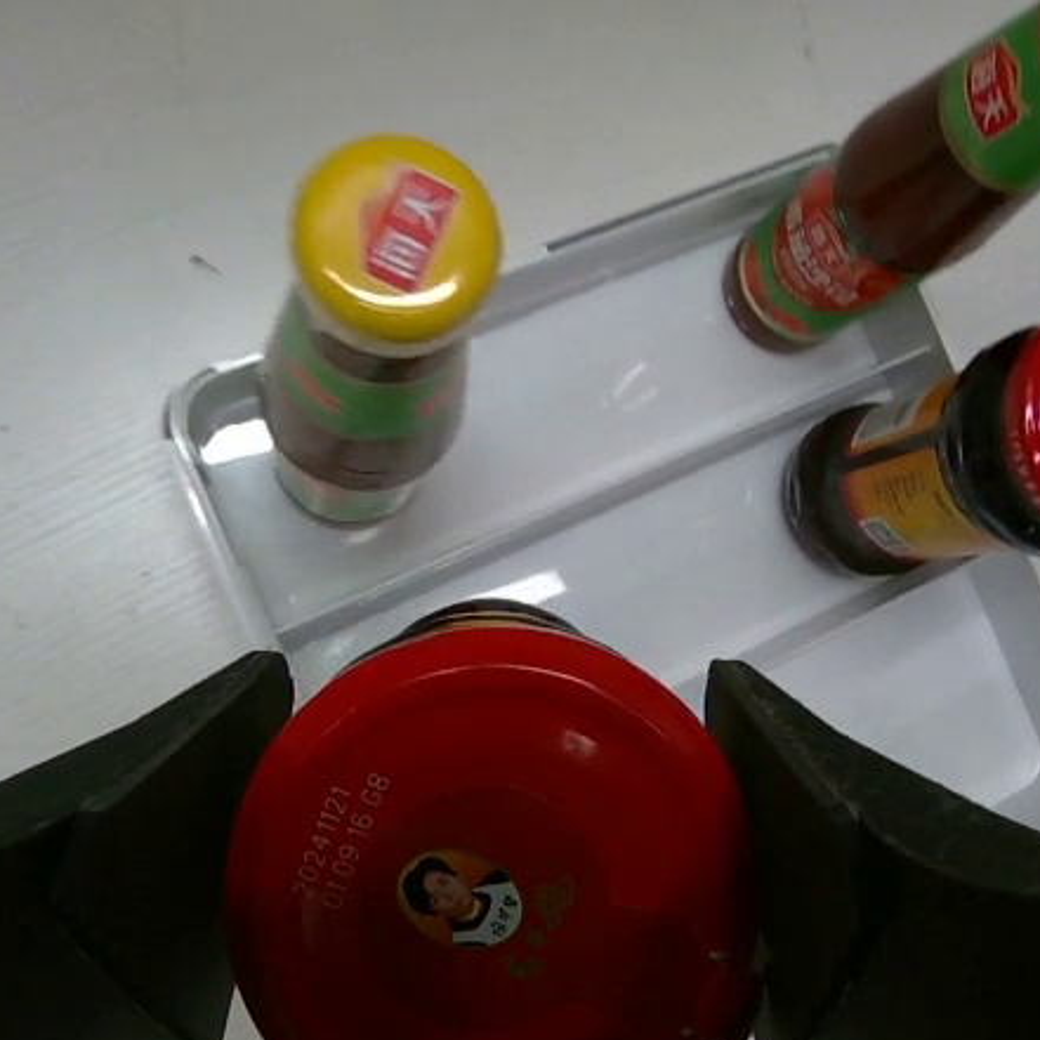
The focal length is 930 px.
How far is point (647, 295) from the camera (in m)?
0.358
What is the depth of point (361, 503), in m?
0.275
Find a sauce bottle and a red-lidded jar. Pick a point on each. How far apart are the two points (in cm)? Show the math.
Sauce bottle: pixel (949, 159), depth: about 24.7 cm
Red-lidded jar: pixel (491, 918), depth: about 11.0 cm
Difference in the image plane: about 19.3 cm
Depth difference = 24.7 - 11.0 = 13.7 cm
Distance = sqrt(difference in the image plane^2 + depth difference^2) = sqrt(19.3^2 + 13.7^2) = 23.7 cm
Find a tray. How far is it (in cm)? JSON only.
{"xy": [602, 494], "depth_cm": 34.6}
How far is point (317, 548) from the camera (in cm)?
32.4
